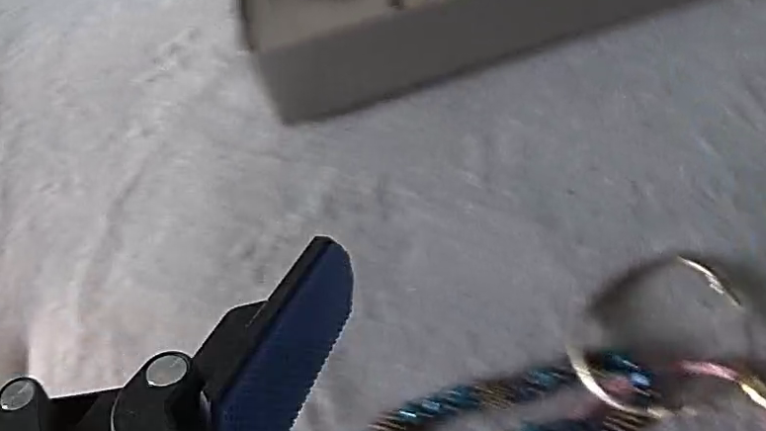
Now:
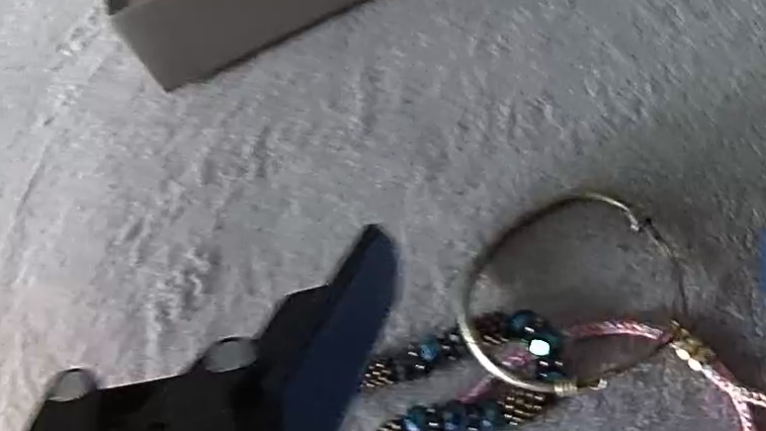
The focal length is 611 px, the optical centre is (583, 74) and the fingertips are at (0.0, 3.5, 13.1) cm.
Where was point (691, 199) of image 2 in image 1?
[760, 269]
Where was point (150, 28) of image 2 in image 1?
[285, 72]
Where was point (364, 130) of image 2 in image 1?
[482, 187]
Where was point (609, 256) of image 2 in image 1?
[693, 310]
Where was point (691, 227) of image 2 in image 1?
[759, 291]
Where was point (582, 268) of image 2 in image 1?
[671, 318]
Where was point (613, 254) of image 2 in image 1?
[696, 309]
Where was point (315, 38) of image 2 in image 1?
[432, 96]
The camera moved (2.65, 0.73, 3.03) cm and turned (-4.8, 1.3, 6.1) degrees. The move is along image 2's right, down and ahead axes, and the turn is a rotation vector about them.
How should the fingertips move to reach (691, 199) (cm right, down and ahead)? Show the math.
Match in image 1: (760, 269)
Lens distortion: too large to triangulate
Depth by eye ≈ 13.7 cm
Right of the camera = (x - centre x) * depth / focal length = (691 - 583) * 13.7 / 611 = 2.4 cm
Down from the camera = (y - centre y) * depth / focal length = (199 - 74) * 13.7 / 611 = 2.8 cm
From the fingertips = (right, down, depth) - fingertips = (2.4, 2.8, 13.7) - (0.0, 3.5, 13.1) = (2.4, -0.7, 0.6) cm
Would closing now pinch that exact spot? maybe
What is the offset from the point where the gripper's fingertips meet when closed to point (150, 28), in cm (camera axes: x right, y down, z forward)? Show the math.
Match in image 1: (285, 72)
Lens distortion: too large to triangulate
Depth by eye ≈ 14.5 cm
Right of the camera ≈ -12.6 cm
Down from the camera ≈ -1.4 cm
From the fingertips = (right, down, depth) - fingertips = (-12.6, -1.4, 14.5) - (0.0, 3.5, 13.1) = (-12.6, -4.9, 1.4) cm
Would closing now pinch that exact spot? no
